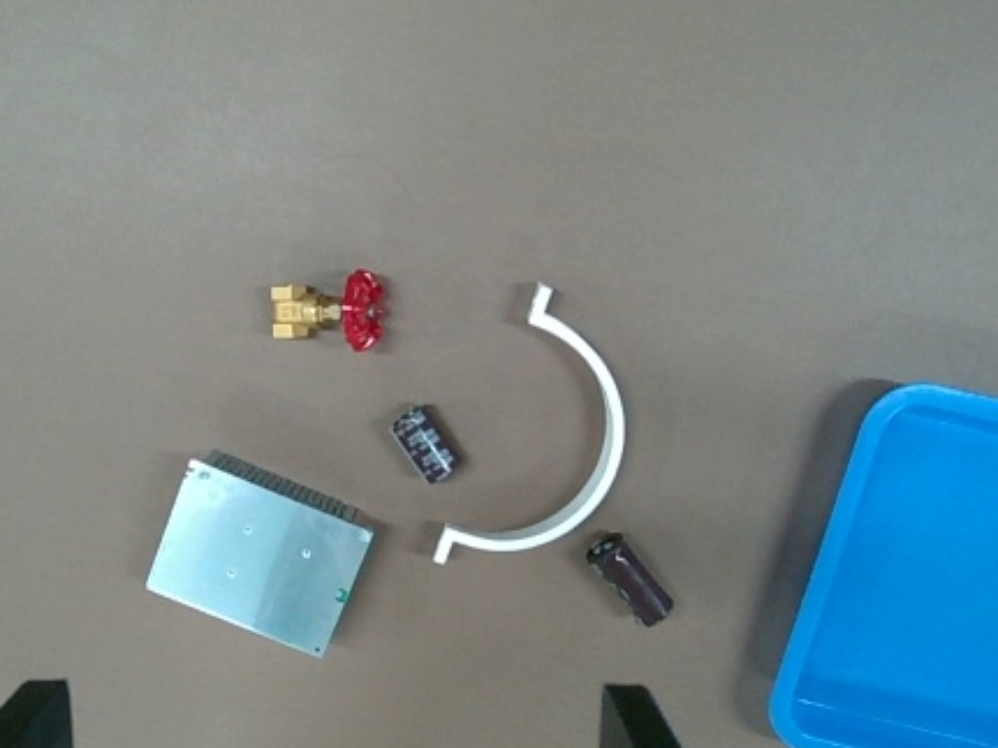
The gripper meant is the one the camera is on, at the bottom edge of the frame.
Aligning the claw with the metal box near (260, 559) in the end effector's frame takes 7.8 centimetres to the left and 8.6 centimetres down.
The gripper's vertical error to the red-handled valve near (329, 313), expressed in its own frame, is 7.7 centimetres up.
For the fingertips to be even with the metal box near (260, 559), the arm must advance 42.9 centimetres.
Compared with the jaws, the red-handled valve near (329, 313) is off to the left.
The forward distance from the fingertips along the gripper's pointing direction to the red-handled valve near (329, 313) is 42.8 centimetres.
